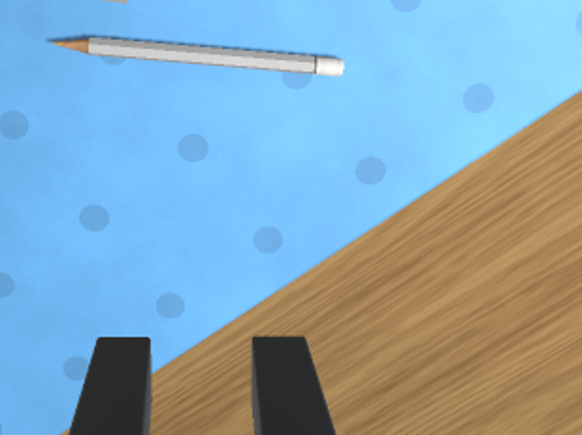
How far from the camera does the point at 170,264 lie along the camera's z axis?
0.497 metres

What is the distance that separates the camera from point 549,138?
118.4 cm

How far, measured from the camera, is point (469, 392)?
51.51 inches

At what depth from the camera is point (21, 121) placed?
0.464 metres

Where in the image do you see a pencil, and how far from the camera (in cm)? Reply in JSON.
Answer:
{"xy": [206, 55], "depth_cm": 45.1}

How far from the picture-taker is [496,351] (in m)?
1.288

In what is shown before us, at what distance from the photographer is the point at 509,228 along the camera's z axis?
1.225m

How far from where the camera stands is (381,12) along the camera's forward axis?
456 millimetres
